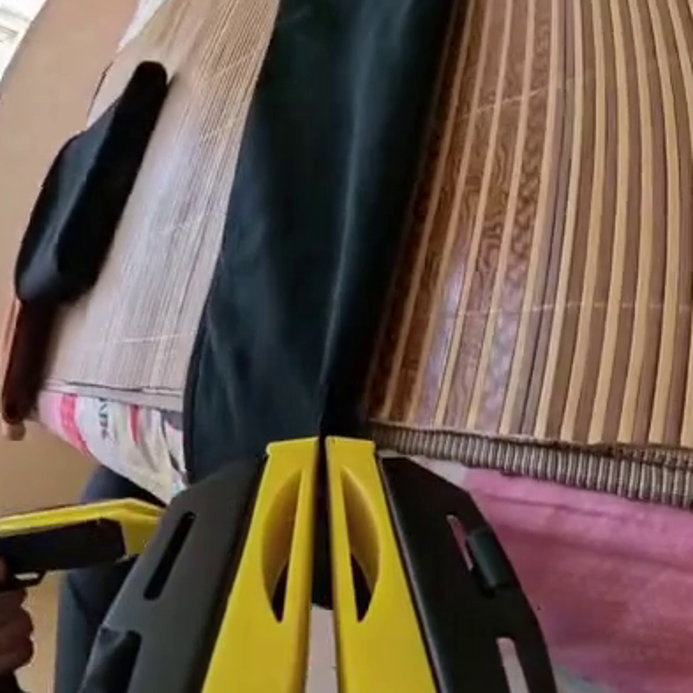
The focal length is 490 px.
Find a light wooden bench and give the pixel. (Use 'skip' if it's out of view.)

skip

